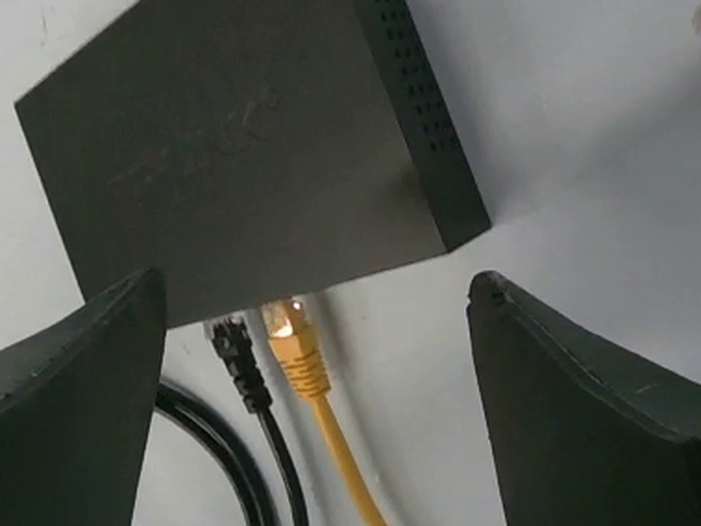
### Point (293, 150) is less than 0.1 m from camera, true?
No.

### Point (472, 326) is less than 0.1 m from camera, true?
No.

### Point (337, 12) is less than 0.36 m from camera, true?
Yes.

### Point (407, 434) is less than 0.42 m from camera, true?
Yes.

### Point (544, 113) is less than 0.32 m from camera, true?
Yes.

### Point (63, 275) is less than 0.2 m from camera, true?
No.

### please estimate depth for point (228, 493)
Around 0.283 m.

